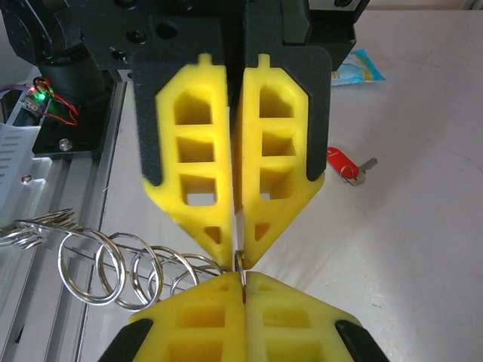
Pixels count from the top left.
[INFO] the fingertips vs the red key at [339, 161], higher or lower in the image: lower
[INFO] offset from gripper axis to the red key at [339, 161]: right 11 cm, down 5 cm
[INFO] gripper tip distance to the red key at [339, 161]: 26 cm
